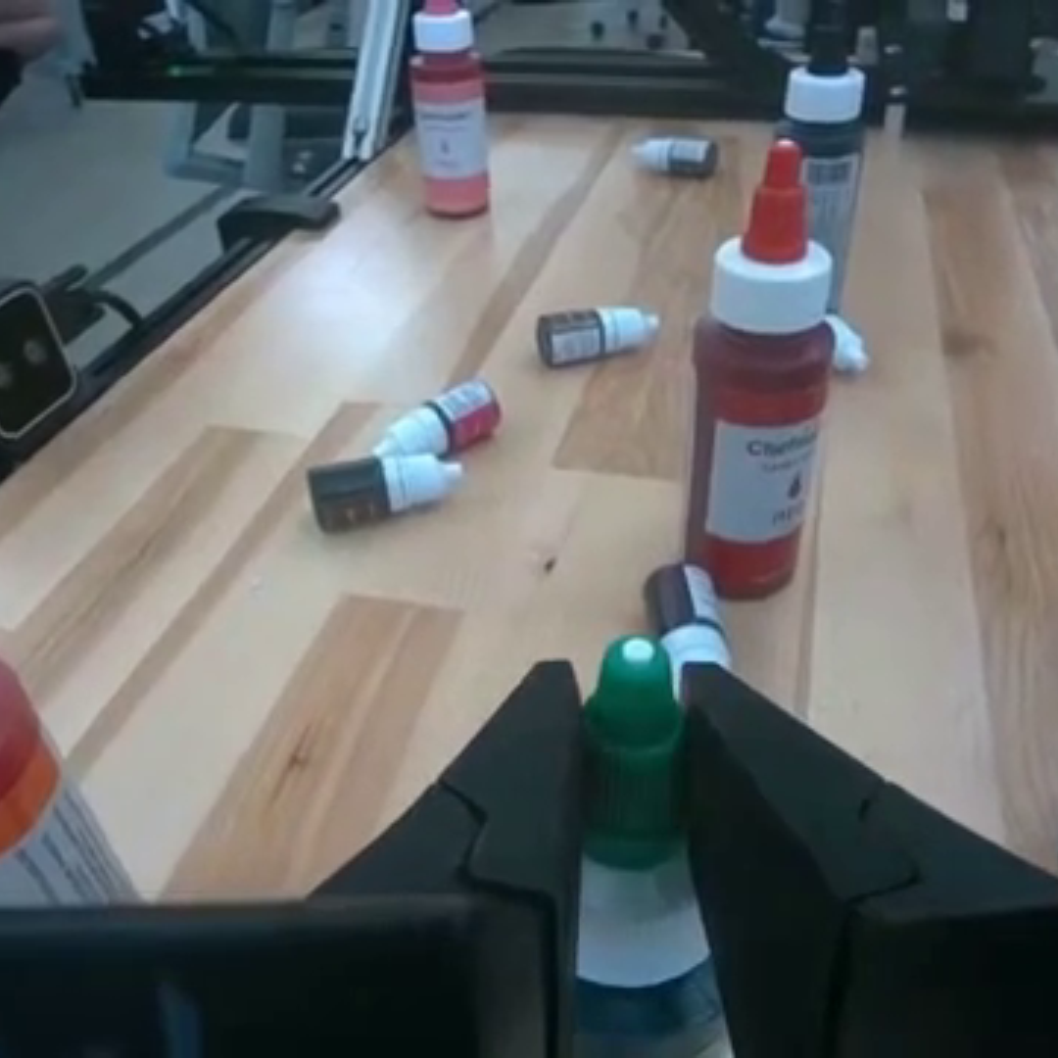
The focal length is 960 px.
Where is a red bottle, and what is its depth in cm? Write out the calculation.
Location: (762, 339)
Endpoints: (699, 367), (828, 373)
Span in pixels = sqrt((828 - 699)**2 + (373 - 367)**2) = 129 px
Real span ~ 3.1 cm
Depth = focal length * real span / span in pixels = 960 * 3.1 / 129 = 23.1 cm
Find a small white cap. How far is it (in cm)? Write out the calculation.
Location: (821, 92)
Endpoints: (786, 95), (862, 95)
Span in pixels = 862 - 786 = 76 px
Real span ~ 2.7 cm
Depth = focal length * real span / span in pixels = 960 * 2.7 / 76 = 34.1 cm
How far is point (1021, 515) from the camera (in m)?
0.30
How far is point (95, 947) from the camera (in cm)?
3.6
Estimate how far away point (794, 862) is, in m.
0.07
